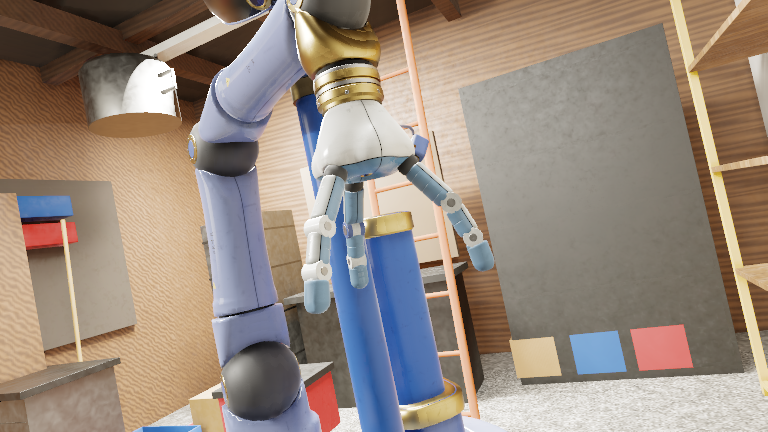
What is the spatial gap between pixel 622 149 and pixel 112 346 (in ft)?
13.931

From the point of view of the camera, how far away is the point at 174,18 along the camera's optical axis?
3340 millimetres

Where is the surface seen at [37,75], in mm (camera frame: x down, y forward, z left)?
(-1165, 3868, 2874)

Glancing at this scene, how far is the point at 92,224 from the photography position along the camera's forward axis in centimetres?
396.1

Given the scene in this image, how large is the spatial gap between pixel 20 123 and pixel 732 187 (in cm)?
543.1

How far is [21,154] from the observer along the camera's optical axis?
3634mm

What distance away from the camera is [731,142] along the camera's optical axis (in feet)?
11.096

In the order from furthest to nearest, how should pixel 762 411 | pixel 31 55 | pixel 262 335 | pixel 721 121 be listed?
pixel 31 55
pixel 721 121
pixel 762 411
pixel 262 335

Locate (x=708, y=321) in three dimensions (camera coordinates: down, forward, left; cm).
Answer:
(63.7, 281.4, -195.8)

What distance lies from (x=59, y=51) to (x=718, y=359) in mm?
5160

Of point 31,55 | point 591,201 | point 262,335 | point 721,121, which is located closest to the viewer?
point 262,335

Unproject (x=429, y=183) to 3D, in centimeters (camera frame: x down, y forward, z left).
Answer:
(-2.7, 39.1, -3.8)

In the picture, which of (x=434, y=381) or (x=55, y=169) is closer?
(x=434, y=381)

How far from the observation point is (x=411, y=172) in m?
0.394

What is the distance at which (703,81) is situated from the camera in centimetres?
343.2

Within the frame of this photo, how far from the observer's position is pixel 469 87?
3322 millimetres

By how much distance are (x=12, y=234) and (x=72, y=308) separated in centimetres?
63.4

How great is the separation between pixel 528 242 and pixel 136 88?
9.288 ft

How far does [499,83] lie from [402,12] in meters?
0.915

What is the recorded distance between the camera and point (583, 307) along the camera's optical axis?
3090 millimetres

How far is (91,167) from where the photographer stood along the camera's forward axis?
13.553 feet

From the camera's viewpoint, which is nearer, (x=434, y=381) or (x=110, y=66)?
(x=434, y=381)

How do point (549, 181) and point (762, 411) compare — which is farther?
point (549, 181)
